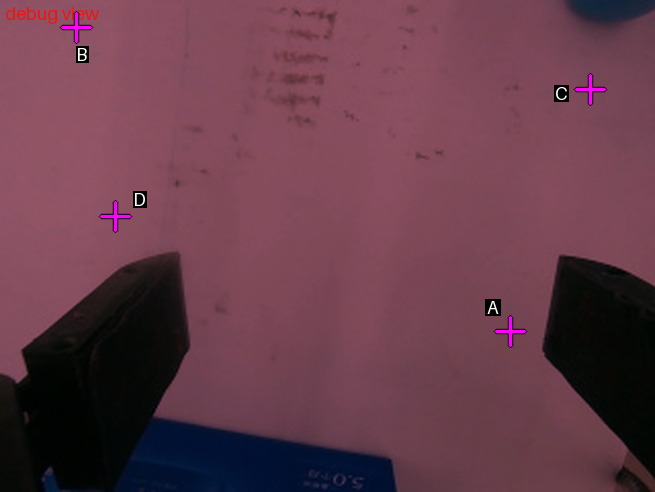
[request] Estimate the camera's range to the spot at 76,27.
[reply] 0.240 metres
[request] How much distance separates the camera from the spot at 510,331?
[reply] 0.259 metres
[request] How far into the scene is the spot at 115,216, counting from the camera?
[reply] 0.255 metres
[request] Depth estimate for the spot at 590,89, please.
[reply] 0.239 metres
